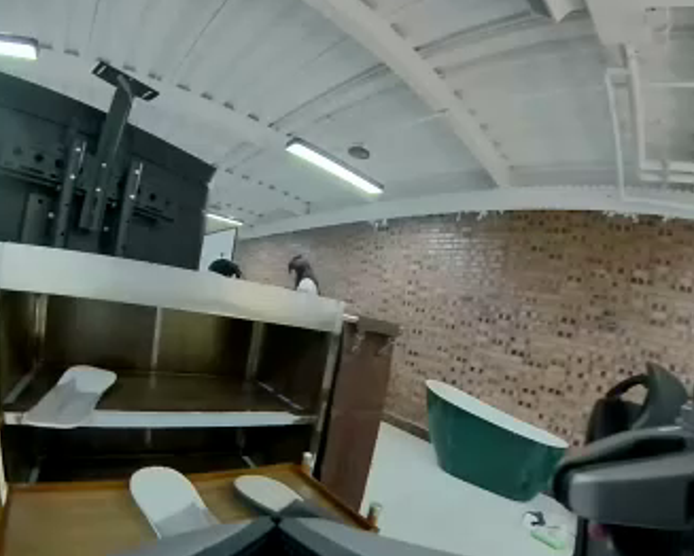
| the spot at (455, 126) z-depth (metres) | 2.8 |
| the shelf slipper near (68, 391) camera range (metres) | 0.5 |
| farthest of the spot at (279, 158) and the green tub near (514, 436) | spot at (279, 158) |
